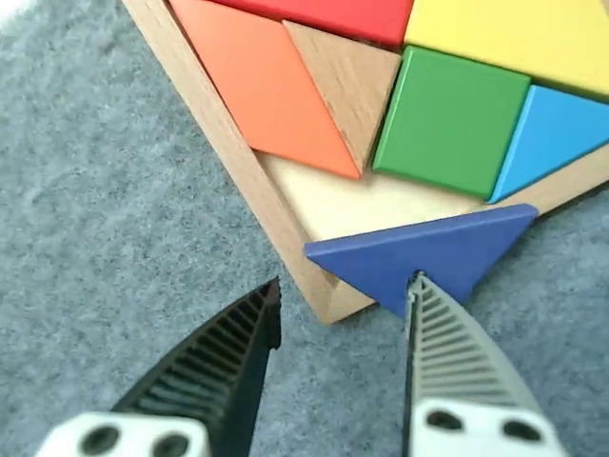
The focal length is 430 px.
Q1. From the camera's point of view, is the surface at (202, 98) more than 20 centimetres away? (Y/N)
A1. N

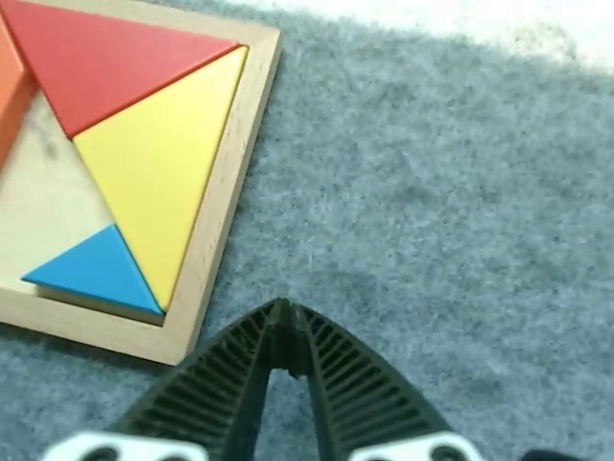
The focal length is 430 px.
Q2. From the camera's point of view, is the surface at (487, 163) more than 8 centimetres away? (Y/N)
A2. Y

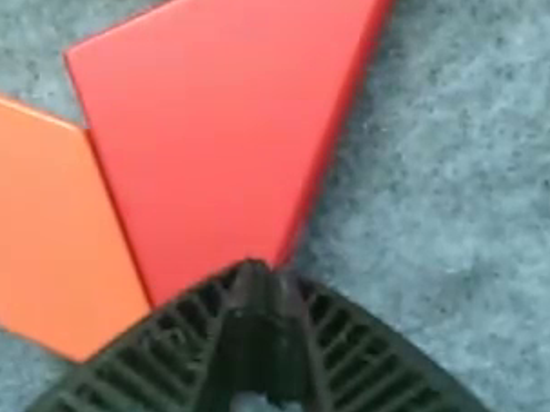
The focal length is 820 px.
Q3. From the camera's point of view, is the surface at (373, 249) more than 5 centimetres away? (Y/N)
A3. Y

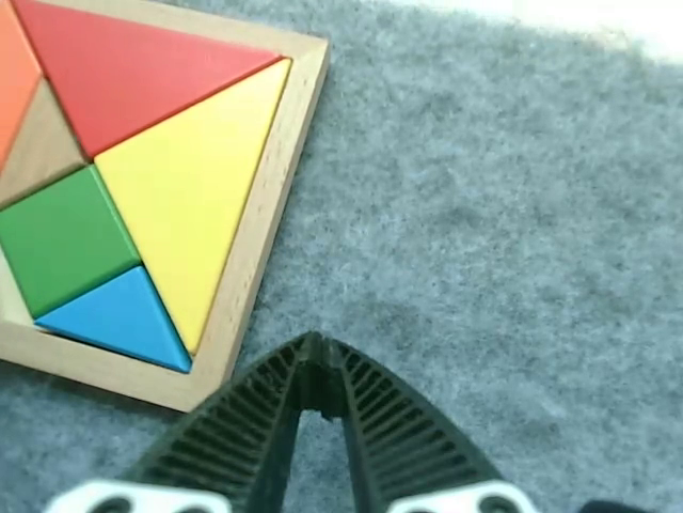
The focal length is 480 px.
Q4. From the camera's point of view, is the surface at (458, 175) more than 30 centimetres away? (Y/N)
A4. N

